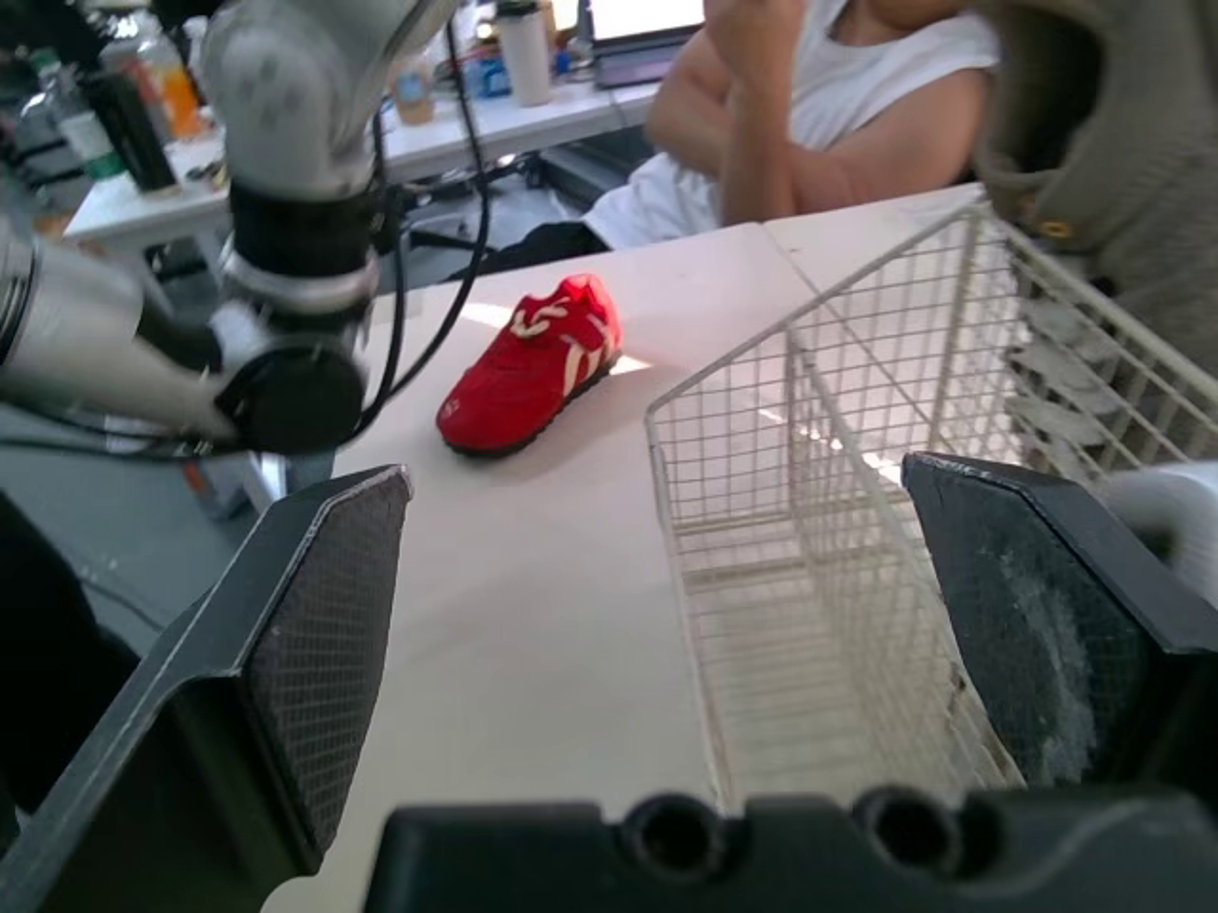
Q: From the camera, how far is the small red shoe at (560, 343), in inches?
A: 19.8 inches
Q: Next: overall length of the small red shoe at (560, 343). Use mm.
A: 154 millimeters
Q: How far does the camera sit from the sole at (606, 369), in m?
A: 0.542 meters
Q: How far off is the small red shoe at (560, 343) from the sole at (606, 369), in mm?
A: 51 millimeters
